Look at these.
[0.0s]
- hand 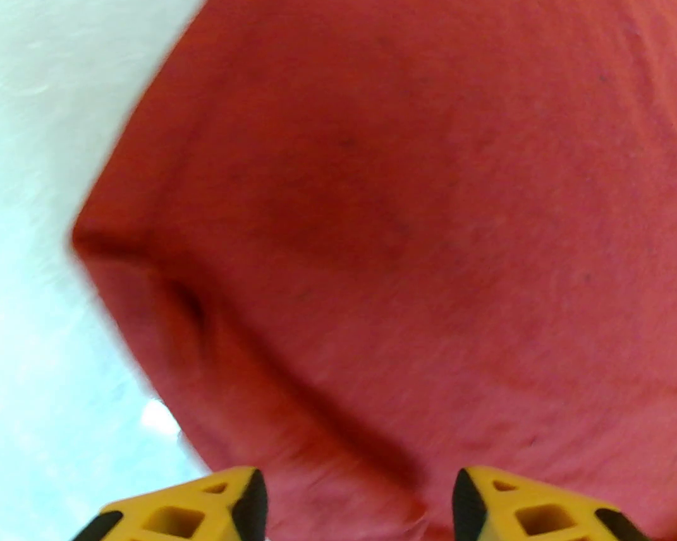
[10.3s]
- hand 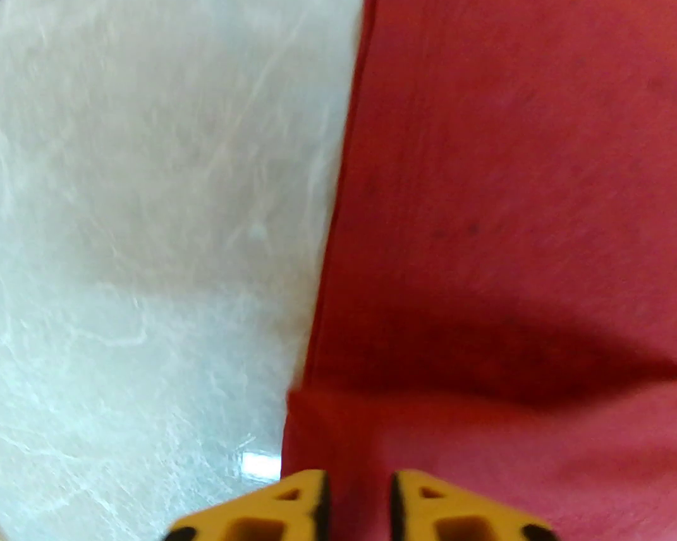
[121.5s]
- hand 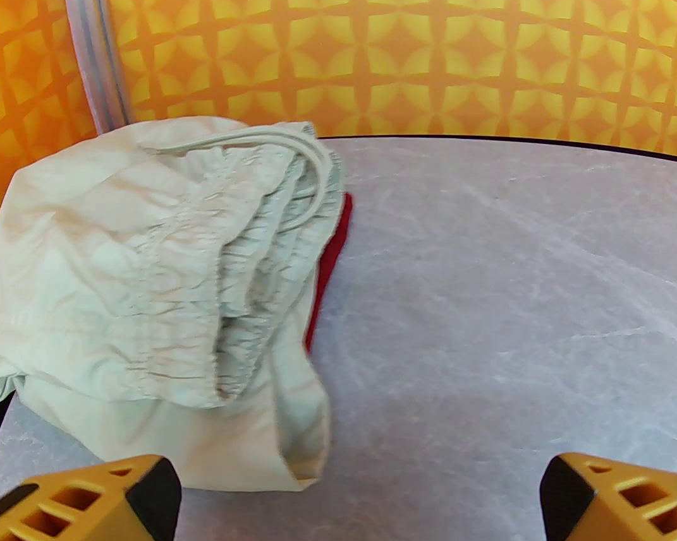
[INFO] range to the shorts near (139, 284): 17cm
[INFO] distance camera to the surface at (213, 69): 39cm
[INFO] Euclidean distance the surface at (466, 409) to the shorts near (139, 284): 17cm
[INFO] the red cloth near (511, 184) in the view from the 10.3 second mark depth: 14cm
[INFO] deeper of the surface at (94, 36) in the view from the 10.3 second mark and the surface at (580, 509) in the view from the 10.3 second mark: the surface at (580, 509) in the view from the 10.3 second mark
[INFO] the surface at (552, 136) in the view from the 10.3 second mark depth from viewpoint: 13cm
